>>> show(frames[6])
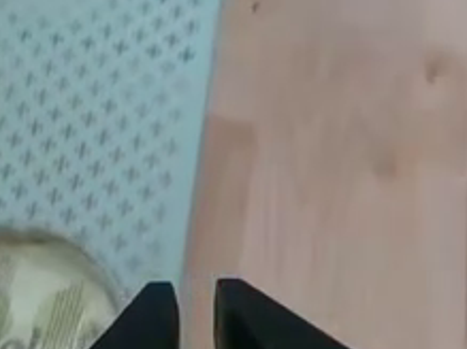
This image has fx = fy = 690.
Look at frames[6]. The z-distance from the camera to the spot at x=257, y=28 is fifty-one centimetres.
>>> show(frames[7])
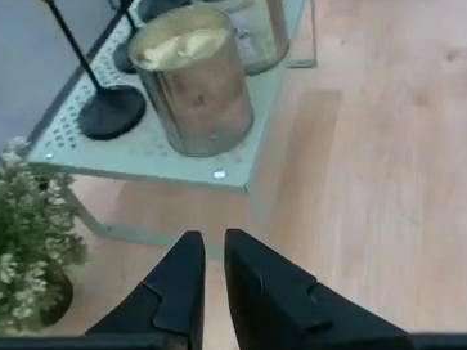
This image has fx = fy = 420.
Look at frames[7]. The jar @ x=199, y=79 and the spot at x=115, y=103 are thirteen centimetres apart.
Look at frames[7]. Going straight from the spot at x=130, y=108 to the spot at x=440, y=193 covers thirty-one centimetres.
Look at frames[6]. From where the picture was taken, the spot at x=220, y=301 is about ten centimetres away.
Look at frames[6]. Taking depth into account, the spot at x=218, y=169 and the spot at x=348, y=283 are eleven centimetres apart.
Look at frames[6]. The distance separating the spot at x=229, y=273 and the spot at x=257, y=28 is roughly eighteen centimetres.
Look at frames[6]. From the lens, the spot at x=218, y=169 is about forty-seven centimetres away.
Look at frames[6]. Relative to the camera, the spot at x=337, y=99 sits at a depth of fifty centimetres.
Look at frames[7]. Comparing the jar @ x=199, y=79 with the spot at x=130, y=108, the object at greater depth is the spot at x=130, y=108.
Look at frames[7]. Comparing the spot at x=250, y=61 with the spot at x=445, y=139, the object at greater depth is the spot at x=445, y=139.
